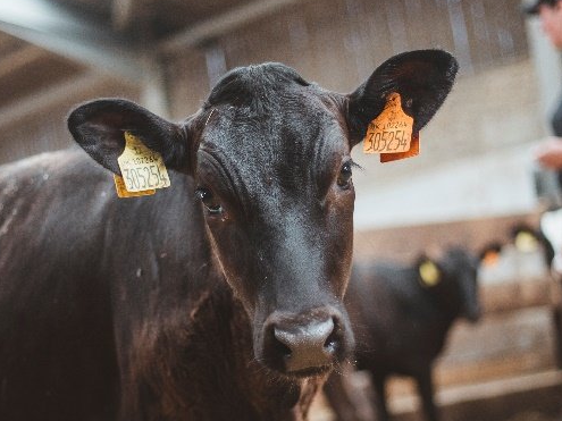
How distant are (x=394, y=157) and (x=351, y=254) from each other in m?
0.38

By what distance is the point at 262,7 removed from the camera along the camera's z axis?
10506 millimetres

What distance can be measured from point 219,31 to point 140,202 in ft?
24.6

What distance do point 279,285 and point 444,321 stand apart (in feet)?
18.3

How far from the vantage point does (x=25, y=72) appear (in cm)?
519

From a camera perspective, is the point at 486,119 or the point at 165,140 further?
the point at 486,119

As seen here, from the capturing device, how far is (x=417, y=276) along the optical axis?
7406 mm

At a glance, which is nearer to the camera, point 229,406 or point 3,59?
point 229,406

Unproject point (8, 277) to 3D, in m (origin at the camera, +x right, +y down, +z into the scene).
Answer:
(-0.85, 0.21, 2.90)

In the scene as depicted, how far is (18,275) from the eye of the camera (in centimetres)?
287

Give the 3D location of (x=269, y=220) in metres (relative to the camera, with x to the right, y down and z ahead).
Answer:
(-0.02, 0.02, 2.01)

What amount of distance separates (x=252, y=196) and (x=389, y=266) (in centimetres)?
549

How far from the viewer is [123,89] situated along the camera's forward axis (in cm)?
880

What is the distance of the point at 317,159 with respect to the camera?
2095mm

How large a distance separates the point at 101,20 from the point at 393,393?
179 inches

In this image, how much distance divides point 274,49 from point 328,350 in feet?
30.9

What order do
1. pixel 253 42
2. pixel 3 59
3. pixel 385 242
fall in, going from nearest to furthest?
pixel 3 59
pixel 385 242
pixel 253 42

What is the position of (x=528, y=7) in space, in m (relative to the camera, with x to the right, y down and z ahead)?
(1.07, -0.88, 4.26)

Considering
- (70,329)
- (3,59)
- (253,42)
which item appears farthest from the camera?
(253,42)

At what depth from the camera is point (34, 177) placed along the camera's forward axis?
315cm

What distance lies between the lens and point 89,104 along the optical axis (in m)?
2.26

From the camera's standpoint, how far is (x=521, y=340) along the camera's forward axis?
1014 cm

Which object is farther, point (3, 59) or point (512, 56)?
point (512, 56)
